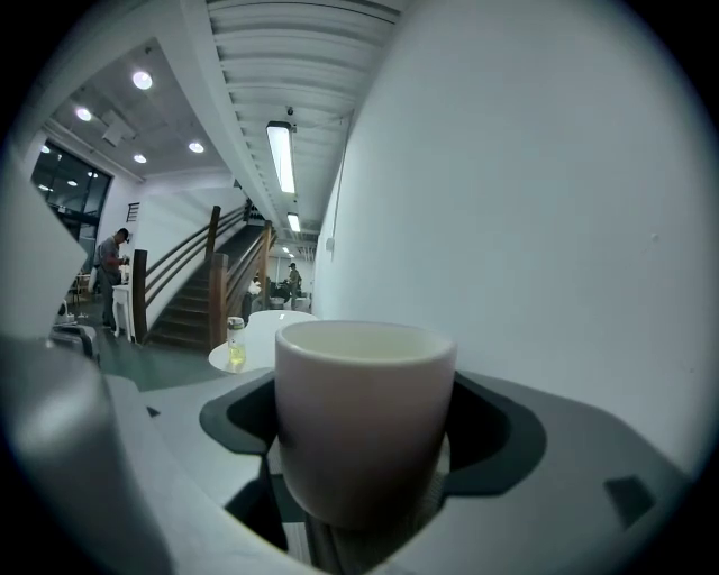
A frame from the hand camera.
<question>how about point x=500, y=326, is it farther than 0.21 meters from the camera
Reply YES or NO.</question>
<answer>NO.</answer>
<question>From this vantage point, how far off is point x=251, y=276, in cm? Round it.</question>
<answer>311 centimeters.</answer>
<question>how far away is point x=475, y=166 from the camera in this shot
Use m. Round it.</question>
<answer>0.14 meters.</answer>
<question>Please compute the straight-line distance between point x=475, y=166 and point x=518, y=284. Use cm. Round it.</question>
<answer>13 centimeters.</answer>
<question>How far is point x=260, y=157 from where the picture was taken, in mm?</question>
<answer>1682 millimeters.</answer>
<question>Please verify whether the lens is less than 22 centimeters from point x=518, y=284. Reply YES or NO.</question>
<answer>YES.</answer>
